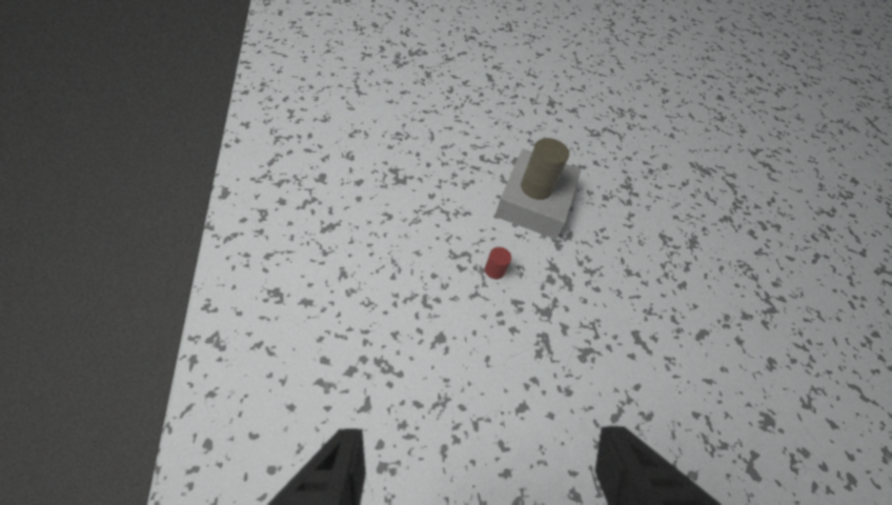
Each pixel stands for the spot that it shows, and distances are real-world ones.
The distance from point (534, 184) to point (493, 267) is 7.5 centimetres.
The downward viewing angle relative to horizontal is 54 degrees.
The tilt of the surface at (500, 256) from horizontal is 0 degrees.
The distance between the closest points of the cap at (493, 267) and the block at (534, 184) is 4.3 centimetres.
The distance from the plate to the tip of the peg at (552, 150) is 4.1 centimetres.
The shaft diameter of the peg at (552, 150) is 2.7 centimetres.
